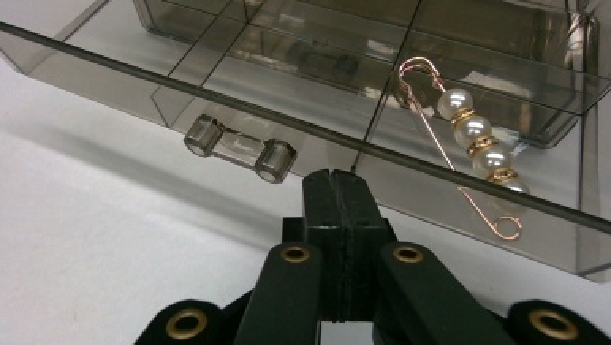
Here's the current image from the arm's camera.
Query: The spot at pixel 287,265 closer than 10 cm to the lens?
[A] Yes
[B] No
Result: [A]
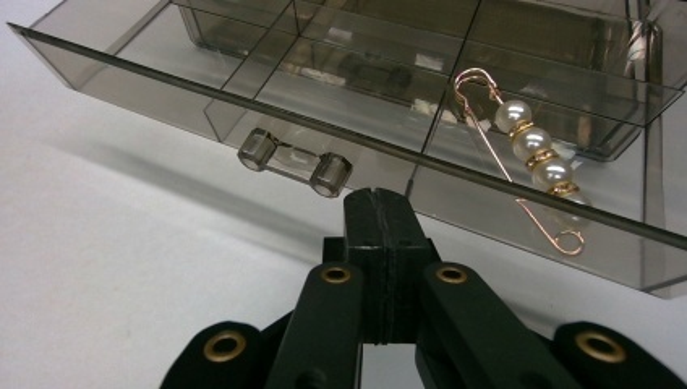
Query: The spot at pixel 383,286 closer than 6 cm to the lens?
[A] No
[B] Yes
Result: [A]
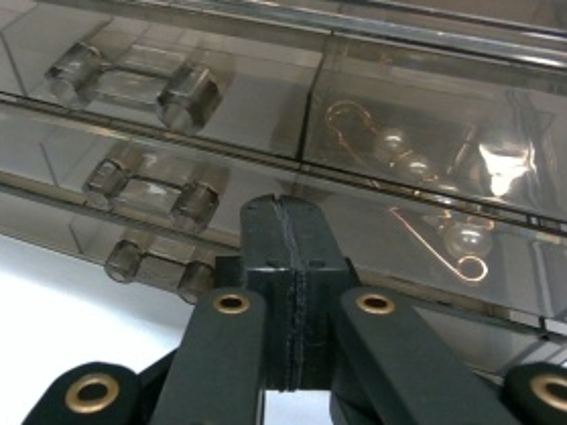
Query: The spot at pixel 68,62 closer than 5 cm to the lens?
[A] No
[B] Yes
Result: [A]
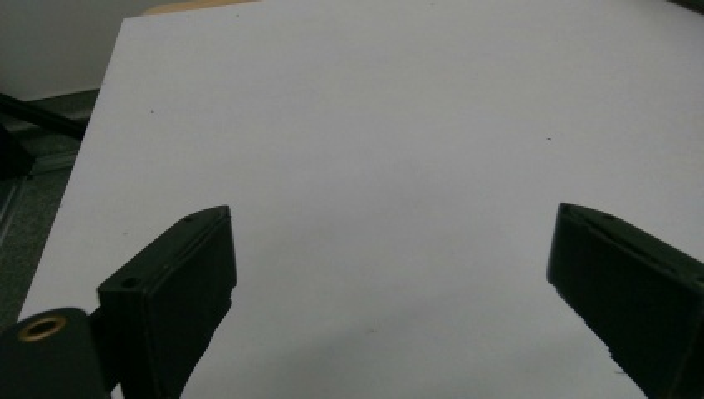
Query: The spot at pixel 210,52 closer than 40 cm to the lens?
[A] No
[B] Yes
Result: [B]
